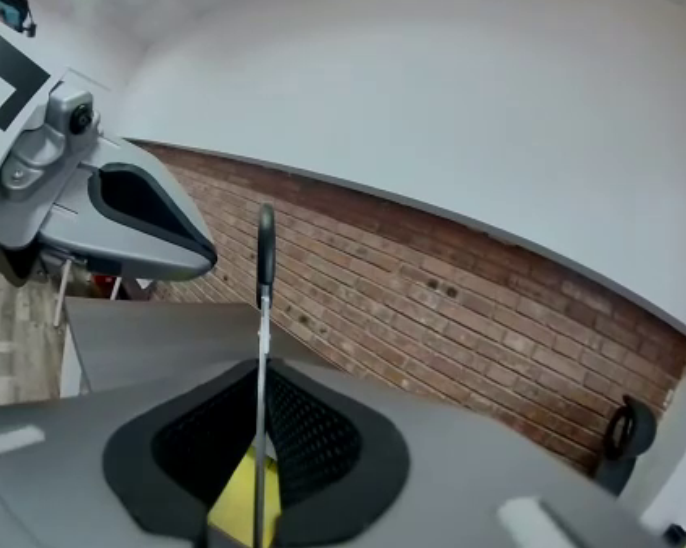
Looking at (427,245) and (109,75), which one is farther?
(109,75)

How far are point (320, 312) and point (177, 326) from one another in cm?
57.1

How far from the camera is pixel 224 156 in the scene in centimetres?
124.1

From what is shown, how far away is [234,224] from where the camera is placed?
49.25 inches

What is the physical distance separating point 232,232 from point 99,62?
3894 mm

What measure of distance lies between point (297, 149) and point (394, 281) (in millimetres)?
689

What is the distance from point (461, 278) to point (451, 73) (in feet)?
2.550

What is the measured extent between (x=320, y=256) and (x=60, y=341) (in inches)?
63.01

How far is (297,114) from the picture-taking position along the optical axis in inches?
40.00

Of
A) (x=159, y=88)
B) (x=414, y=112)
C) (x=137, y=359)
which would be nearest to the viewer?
(x=137, y=359)

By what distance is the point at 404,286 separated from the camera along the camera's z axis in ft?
3.124

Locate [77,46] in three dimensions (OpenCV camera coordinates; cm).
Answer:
(-339.0, -315.0, 117.7)

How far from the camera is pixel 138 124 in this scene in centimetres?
168.8

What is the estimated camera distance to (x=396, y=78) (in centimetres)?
87.3

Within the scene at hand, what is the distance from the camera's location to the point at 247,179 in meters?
1.248

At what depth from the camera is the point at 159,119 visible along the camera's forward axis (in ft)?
4.959

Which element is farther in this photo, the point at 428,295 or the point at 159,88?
the point at 159,88

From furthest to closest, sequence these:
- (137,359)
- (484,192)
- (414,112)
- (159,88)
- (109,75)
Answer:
(109,75) → (159,88) → (414,112) → (484,192) → (137,359)

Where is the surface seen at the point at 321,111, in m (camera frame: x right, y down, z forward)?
(-0.059, -0.724, 0.973)

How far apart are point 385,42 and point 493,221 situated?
0.925m

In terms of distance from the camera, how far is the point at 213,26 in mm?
1436

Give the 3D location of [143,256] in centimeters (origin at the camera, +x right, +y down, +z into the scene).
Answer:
(-10.5, -0.7, 10.4)

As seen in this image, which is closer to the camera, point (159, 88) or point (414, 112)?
point (414, 112)
